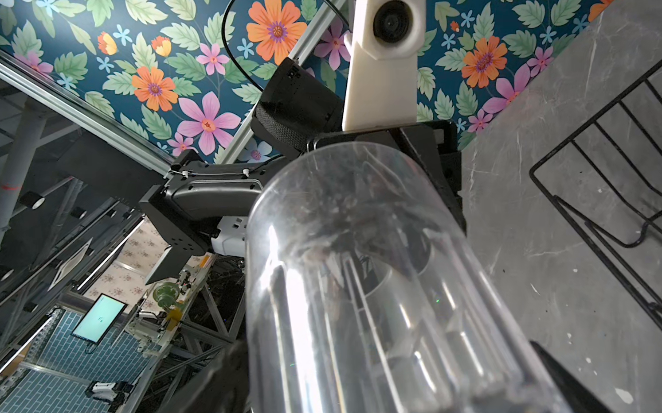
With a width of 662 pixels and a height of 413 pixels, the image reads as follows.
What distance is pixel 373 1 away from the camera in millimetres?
137

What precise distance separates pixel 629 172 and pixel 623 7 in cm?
34.4

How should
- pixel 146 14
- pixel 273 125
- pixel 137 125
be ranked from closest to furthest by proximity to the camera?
pixel 273 125, pixel 146 14, pixel 137 125

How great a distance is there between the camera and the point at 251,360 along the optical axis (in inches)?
3.49

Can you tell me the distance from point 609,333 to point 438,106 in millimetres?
527

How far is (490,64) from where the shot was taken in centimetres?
59.9

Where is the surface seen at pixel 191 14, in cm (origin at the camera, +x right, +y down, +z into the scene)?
(-26.9, -35.8, 62.1)

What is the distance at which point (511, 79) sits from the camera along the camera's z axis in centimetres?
60.9

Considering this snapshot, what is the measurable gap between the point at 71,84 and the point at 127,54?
14.7cm

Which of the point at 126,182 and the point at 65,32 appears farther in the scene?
the point at 126,182

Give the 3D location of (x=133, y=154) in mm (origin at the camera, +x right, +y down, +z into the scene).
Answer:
(-449, -119, 778)

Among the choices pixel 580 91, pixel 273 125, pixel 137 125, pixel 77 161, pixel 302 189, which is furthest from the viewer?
pixel 77 161

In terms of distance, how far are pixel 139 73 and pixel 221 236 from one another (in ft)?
1.50

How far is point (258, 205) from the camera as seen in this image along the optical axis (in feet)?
0.36

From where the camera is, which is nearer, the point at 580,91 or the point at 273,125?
the point at 273,125

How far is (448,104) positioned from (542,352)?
2.212 feet

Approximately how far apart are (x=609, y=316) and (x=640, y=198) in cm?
13.3

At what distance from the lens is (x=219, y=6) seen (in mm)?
607

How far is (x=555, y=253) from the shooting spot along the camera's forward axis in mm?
342

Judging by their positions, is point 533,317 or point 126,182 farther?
point 126,182

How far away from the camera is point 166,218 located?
1.376ft

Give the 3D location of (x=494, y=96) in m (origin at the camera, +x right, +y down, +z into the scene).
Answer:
(0.384, -0.243, 0.632)

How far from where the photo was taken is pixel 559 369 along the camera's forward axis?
0.07 meters
